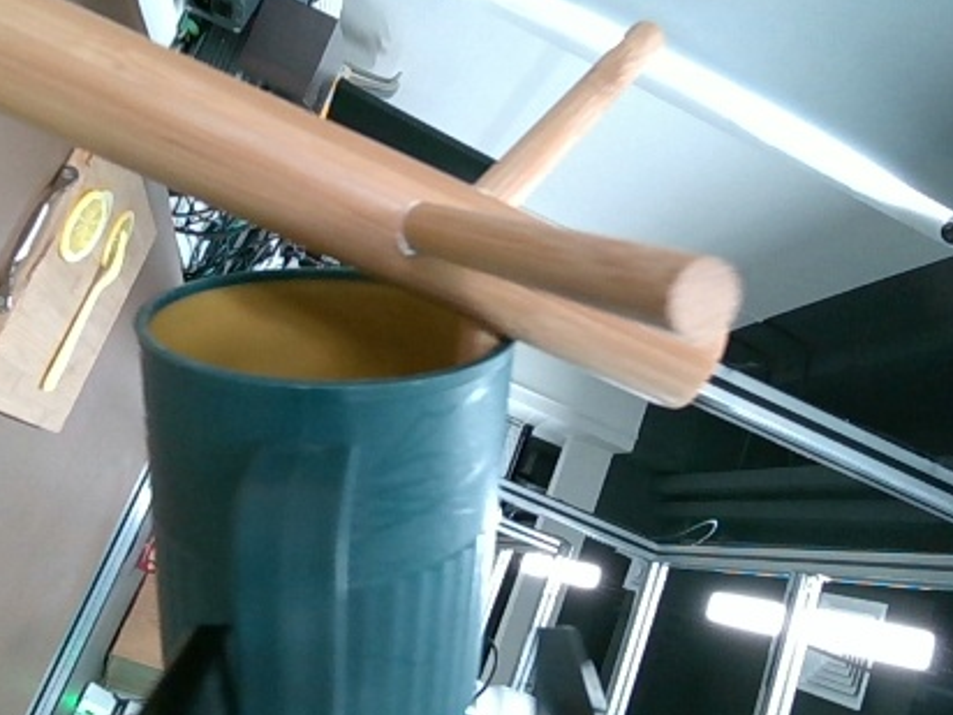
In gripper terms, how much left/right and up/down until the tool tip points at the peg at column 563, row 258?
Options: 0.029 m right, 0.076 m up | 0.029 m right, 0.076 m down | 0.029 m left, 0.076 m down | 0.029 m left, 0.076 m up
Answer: 0.029 m right, 0.076 m up
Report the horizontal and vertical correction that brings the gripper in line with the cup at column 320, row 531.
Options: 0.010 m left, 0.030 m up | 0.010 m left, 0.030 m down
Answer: 0.010 m left, 0.030 m up
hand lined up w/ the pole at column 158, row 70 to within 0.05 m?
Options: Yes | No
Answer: No
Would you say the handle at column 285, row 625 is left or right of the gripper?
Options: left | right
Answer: left
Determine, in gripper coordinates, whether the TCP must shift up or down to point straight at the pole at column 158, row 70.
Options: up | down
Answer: up
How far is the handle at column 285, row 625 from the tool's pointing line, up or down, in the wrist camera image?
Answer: 0.015 m up.
